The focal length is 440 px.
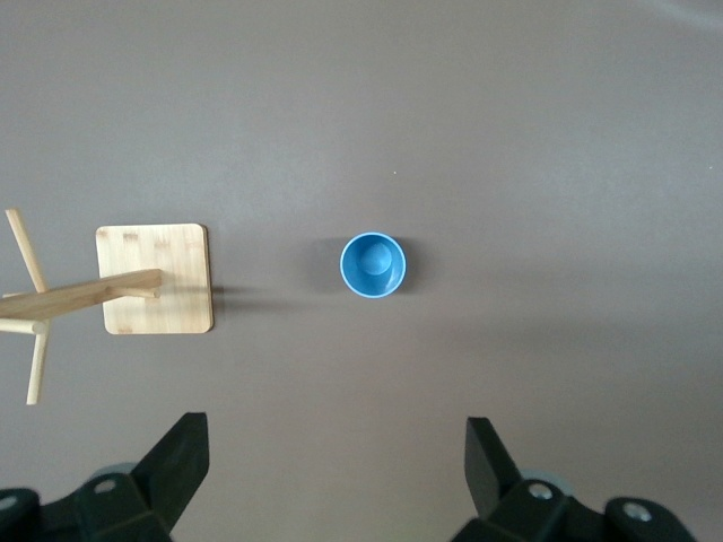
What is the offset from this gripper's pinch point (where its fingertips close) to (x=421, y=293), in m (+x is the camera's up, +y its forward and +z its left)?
(0.038, 0.467, -0.092)

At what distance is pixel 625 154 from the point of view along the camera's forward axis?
0.599 meters

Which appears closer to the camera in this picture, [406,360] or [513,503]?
[513,503]

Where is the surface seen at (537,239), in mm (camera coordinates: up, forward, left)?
(51, 617, -243)

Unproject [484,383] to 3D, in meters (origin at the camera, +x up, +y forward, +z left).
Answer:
(-0.158, 0.644, -0.175)

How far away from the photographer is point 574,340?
632 mm

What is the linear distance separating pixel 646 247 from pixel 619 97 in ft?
0.691

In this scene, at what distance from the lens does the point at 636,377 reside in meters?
0.635

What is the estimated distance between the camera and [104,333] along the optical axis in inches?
25.84

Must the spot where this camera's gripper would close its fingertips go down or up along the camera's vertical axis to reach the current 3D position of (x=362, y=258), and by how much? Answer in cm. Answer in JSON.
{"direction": "up", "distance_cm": 8.8}

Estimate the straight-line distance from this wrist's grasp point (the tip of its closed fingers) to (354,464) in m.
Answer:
0.551

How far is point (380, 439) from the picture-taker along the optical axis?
66.0 cm

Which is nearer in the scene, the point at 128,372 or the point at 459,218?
the point at 459,218

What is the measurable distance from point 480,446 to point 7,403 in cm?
81.9

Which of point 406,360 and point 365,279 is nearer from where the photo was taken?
point 365,279

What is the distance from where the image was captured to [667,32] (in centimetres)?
57.8

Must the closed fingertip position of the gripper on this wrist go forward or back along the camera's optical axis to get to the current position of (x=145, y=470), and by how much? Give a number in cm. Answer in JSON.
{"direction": "back", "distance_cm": 4.8}

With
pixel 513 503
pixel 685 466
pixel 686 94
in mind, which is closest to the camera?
pixel 513 503

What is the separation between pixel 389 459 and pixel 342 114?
0.510 meters

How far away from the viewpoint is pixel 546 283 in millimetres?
624

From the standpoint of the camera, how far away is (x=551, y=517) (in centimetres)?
9.5

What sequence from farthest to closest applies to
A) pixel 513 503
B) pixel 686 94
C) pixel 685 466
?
pixel 685 466 → pixel 686 94 → pixel 513 503

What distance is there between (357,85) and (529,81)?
9.20 inches

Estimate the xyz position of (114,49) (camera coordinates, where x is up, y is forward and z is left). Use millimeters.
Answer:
(317, 606, 350)

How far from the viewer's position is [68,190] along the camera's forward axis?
2.073 feet

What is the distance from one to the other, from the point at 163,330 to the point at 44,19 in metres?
0.462

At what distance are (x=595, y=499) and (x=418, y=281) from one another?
1.416 ft
